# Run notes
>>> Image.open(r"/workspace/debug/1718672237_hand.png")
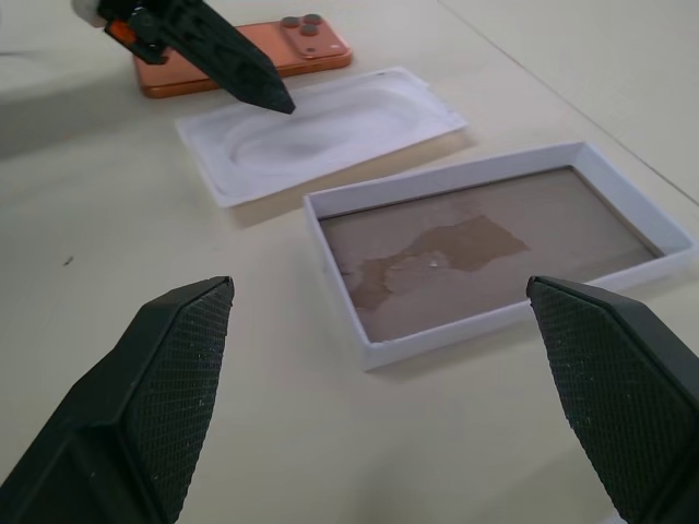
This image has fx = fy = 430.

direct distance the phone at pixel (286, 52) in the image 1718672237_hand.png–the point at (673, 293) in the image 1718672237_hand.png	12 inches
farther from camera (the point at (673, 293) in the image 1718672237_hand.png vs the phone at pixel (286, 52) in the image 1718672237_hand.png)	the phone at pixel (286, 52) in the image 1718672237_hand.png
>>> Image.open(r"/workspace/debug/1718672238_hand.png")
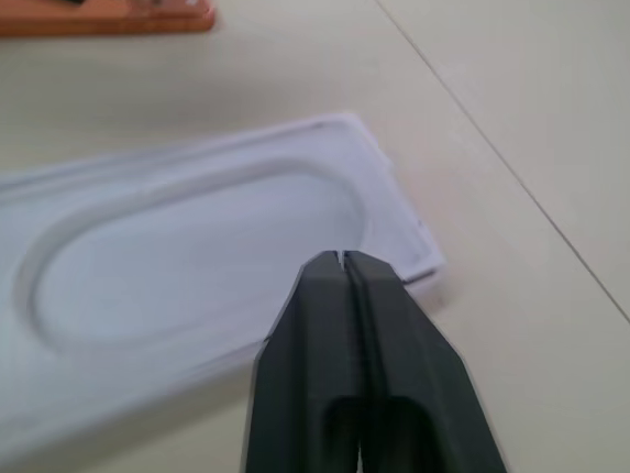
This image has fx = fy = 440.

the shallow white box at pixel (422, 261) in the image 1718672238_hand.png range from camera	8 inches
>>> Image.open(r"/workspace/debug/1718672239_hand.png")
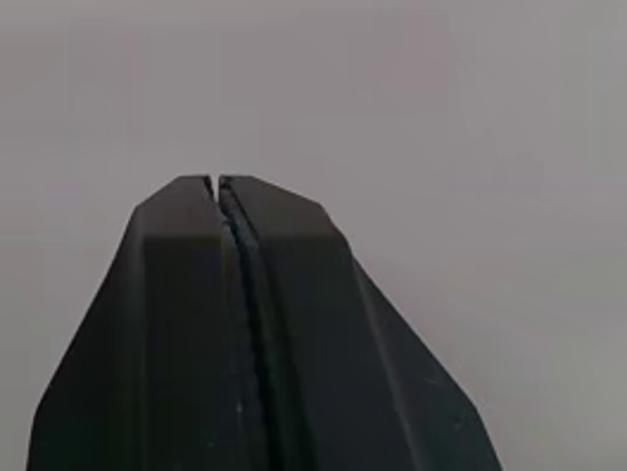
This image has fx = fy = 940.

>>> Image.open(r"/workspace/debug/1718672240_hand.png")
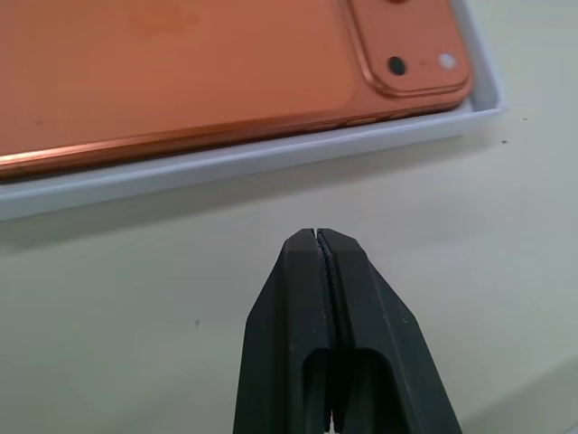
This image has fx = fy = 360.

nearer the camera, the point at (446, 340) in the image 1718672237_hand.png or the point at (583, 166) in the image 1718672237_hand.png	the point at (446, 340) in the image 1718672237_hand.png
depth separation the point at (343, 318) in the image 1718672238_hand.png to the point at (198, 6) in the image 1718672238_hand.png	8 inches
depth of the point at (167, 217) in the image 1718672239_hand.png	3 inches
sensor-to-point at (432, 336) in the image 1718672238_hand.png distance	3 inches
